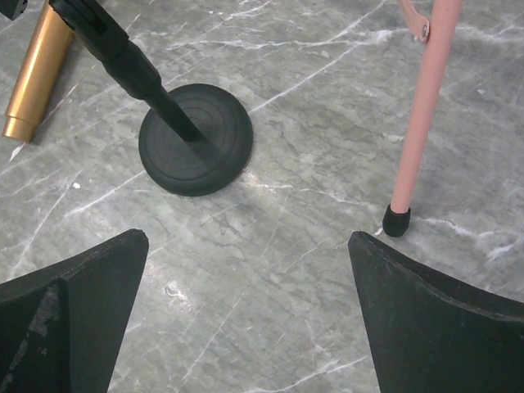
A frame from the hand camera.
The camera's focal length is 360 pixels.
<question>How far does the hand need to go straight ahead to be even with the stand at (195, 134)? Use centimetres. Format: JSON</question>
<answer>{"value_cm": 16.4}</answer>
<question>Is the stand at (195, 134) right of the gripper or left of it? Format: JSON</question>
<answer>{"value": "left"}</answer>
